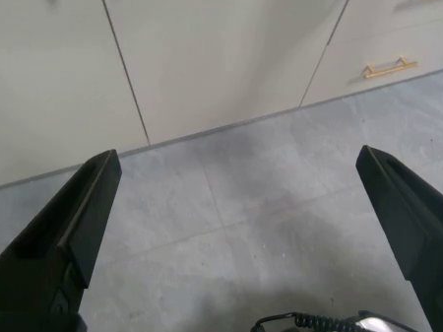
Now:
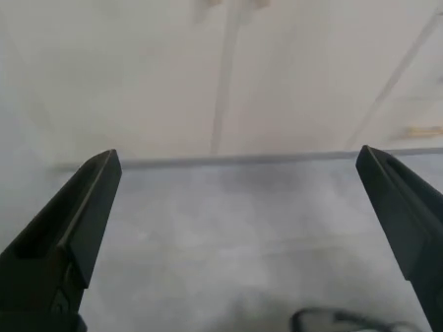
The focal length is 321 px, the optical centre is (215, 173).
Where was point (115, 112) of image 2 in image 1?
[5, 128]
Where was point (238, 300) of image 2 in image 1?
[204, 294]
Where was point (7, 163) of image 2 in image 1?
out of view
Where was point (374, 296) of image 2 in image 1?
[346, 258]
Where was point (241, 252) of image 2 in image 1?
[201, 241]
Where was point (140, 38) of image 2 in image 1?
out of view
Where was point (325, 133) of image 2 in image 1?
[271, 93]
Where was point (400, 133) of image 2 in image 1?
[358, 75]
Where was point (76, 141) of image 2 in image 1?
out of view
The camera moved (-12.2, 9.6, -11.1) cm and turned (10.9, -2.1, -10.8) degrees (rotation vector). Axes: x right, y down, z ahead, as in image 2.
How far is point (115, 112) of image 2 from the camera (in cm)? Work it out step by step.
Same point in image 1: (5, 128)
Lens distortion: small
With the camera's turn undone = (5, 128) rotated by (-10.9, 2.1, 10.8) degrees = (31, 153)
Shift in x = 31 - 115 = -84 px
Pixels from centre = 31 - 215 = -184 px
Depth = (focal length · move right - pixels from centre · move ahead) / shift = (321 · (-12.2) - (-184) · (-11.1)) / (-84) = (-3916.2 - 2042.4) / (-84) = -5958.6 / (-84) = 70.9 cm
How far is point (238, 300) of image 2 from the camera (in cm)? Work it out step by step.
Same point in image 1: (204, 294)
Lens distortion: small
With the camera's turn undone = (204, 294) rotated by (-10.9, 2.1, 10.8) degrees = (185, 366)
Shift in y = 366 - 300 = 66 px
Pixels from centre = 366 - 173 = 193 px
Depth = (focal length · move down - pixels from centre · move ahead) / shift = (321 · 9.6 - 193 · (-11.1)) / 66 = (3081.6 - (-2142.3)) / 66 = 5223.9 / 66 = 79.1 cm
